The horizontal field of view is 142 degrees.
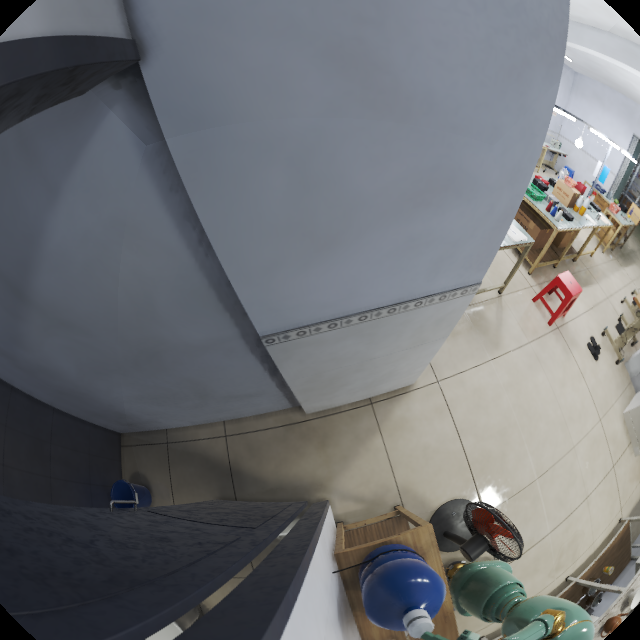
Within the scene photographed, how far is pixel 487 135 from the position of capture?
372 millimetres

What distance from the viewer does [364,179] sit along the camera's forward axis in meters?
0.44

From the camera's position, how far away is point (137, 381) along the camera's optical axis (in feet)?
3.33

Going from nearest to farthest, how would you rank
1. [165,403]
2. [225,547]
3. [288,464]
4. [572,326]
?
[225,547]
[165,403]
[288,464]
[572,326]

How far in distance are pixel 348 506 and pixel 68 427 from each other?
2144mm

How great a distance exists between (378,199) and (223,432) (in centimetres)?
189.5

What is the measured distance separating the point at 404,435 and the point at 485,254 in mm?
1400

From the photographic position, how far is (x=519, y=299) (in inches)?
85.60

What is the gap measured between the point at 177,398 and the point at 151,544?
1.00 m

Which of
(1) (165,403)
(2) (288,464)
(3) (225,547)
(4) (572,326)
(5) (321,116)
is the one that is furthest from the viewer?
(4) (572,326)

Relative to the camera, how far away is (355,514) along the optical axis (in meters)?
1.38

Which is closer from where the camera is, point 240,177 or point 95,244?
point 240,177

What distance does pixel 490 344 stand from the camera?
1.95 m

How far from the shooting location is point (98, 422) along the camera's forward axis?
142.8 centimetres

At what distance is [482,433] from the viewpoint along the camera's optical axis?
156.6 cm

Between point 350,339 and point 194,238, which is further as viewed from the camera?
point 350,339

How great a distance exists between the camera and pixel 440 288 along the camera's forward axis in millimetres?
833

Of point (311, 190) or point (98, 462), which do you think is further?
point (98, 462)

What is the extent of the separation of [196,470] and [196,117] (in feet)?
6.92

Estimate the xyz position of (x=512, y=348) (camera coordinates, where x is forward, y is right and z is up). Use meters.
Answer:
(1.902, 1.770, -0.262)

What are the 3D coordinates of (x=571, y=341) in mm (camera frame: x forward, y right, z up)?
(1832, 2717, -232)

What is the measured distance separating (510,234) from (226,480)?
2933 mm

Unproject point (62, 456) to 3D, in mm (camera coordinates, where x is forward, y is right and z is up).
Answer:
(978, -1835, -973)
